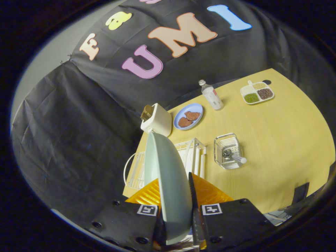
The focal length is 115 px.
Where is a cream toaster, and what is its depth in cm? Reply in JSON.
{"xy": [156, 120], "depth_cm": 63.8}
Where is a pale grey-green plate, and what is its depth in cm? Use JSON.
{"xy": [168, 182], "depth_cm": 8.2}
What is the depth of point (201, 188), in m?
0.099
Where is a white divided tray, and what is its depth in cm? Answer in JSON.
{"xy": [257, 92], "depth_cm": 44.0}
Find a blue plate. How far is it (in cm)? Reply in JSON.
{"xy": [188, 116], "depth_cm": 67.8}
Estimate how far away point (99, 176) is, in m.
0.722
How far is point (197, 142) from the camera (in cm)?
46.7
